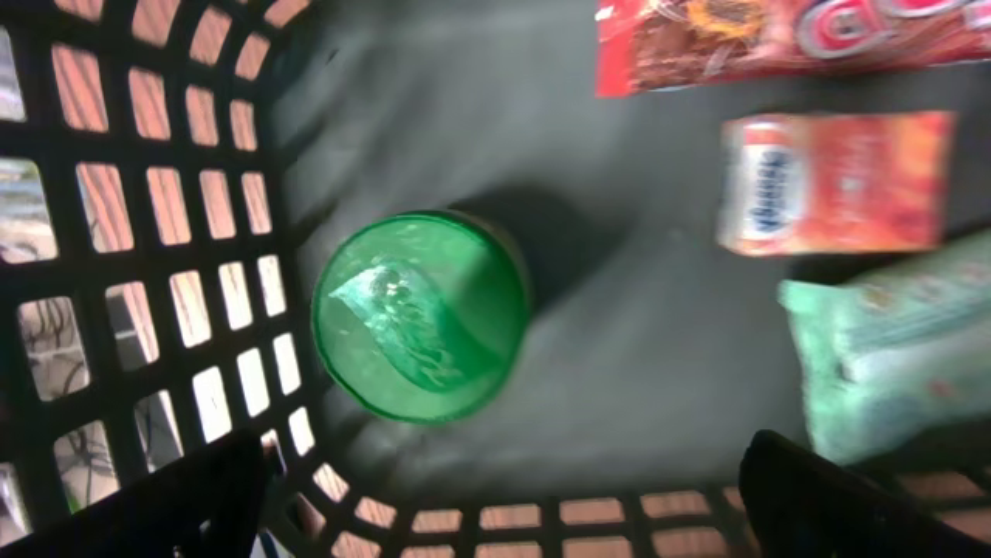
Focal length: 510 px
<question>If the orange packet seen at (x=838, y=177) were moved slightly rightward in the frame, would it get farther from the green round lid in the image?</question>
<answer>yes</answer>
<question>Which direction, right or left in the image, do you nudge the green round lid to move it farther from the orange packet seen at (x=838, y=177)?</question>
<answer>left</answer>
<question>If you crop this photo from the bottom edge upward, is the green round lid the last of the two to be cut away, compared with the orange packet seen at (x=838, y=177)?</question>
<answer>no</answer>
